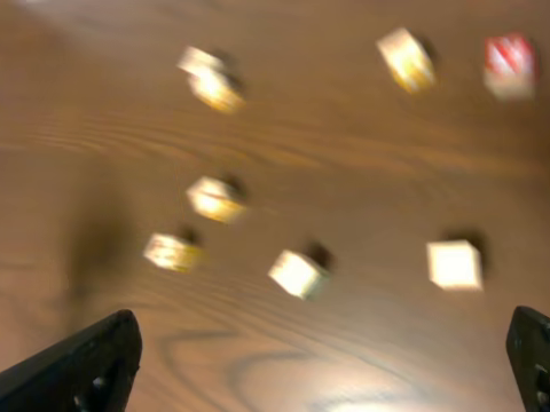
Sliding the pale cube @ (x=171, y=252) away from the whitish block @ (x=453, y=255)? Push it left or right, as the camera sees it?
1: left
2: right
1

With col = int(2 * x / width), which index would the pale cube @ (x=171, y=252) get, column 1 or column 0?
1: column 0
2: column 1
1

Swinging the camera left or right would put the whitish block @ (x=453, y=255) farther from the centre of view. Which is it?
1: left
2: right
1

